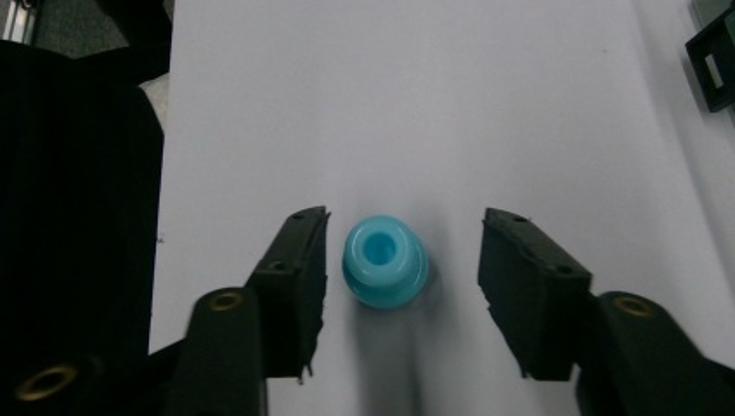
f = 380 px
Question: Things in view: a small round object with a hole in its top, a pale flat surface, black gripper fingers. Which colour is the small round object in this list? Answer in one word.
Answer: Blue

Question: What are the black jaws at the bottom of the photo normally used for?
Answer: They are used for gripping and picking up objects.

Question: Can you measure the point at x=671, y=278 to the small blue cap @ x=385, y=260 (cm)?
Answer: 9.4

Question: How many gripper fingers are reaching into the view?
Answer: There are two gripper fingers in view.

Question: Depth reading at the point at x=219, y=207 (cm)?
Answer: 13.8

